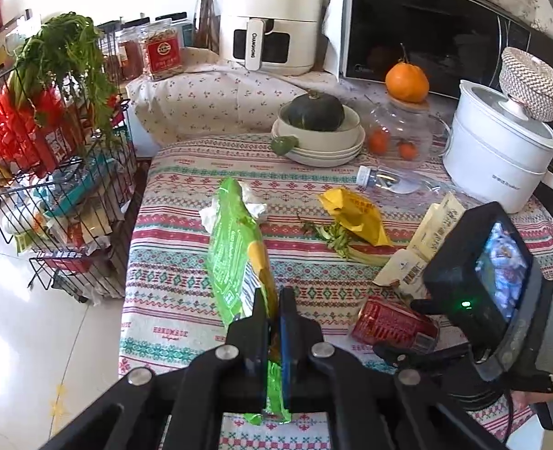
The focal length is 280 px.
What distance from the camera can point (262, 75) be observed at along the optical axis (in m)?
0.535

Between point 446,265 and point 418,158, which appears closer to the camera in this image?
point 446,265

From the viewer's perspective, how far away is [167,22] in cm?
48.8

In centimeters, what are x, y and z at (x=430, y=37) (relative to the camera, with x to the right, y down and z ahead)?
(30.1, -36.6, 39.4)

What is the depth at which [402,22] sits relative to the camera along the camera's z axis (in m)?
0.385

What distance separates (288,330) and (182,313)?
22.1cm

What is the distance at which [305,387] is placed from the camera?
71mm

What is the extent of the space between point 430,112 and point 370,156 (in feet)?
0.490

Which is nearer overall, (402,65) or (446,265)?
(446,265)

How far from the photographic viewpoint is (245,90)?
1.787 feet

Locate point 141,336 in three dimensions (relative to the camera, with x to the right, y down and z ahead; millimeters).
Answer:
(-143, 118, 258)

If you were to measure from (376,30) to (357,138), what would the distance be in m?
0.222

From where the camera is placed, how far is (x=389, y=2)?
358 millimetres

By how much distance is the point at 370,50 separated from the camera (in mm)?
440

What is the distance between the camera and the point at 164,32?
490 millimetres

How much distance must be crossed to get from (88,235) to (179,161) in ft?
0.714

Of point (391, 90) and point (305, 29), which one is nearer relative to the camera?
point (391, 90)

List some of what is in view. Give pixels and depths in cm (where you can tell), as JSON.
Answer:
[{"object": "dark squash", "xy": [316, 110], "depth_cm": 44.1}, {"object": "air fryer", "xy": [270, 17], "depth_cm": 47.1}, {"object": "microwave", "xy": [431, 26], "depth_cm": 37.6}, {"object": "green onion-ring snack bag", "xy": [240, 254]}, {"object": "white electric pot", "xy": [504, 149], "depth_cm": 32.4}]
